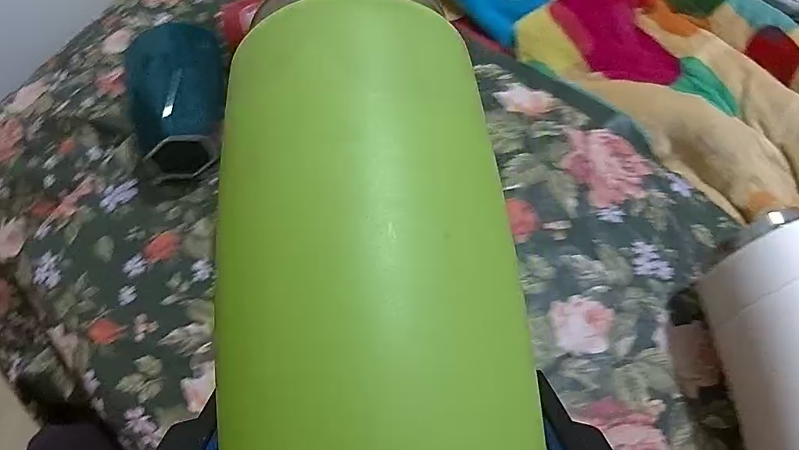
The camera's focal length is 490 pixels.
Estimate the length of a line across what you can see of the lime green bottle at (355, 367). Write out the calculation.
Real size ~ 5.6 cm
Edges: (217, 379), (531, 352)
Apparent size = sqrt((531 - 217)**2 + (379 - 352)**2) = 315 px
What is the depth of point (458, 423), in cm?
6.9
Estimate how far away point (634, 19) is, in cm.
47.0
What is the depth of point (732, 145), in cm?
38.1
